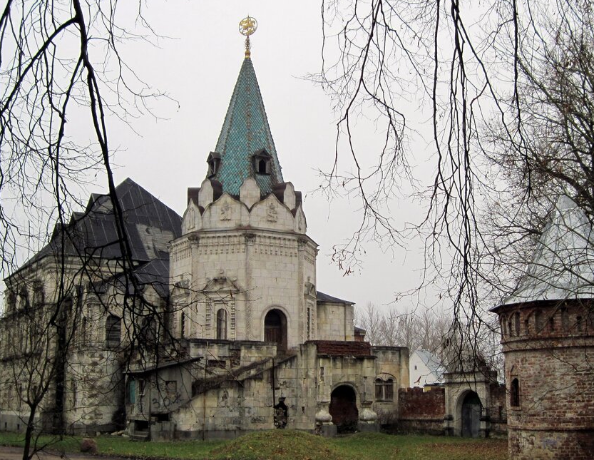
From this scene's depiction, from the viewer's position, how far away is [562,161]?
51.2 ft

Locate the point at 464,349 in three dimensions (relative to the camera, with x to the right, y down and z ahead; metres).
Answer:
(1.26, 0.90, 5.78)

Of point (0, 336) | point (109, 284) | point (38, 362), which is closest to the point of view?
point (109, 284)

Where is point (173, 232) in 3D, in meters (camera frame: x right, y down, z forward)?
(-7.47, 0.17, 46.79)

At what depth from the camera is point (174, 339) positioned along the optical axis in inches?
245

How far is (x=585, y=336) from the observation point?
16688 mm

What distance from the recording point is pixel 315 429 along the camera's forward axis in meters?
30.5

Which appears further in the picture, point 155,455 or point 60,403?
point 60,403

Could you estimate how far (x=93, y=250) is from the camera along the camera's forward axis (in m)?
5.69

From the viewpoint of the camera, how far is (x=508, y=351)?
1951 centimetres

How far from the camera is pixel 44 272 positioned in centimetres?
3588

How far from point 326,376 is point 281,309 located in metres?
4.79

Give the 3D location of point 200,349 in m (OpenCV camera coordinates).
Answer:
(-4.01, 4.99, 32.15)

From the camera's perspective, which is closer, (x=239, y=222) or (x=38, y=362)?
(x=38, y=362)

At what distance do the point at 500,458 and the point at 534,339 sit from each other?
5.20 m

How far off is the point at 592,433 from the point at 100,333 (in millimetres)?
24168

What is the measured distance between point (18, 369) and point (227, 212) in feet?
38.5

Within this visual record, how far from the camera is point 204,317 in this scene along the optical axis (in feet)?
114

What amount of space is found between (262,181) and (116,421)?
13462 millimetres

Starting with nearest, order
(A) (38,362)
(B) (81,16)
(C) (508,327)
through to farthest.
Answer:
1. (B) (81,16)
2. (A) (38,362)
3. (C) (508,327)

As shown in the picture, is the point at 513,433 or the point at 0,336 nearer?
the point at 513,433

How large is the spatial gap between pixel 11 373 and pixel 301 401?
11141 mm

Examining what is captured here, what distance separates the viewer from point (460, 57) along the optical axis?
390 cm
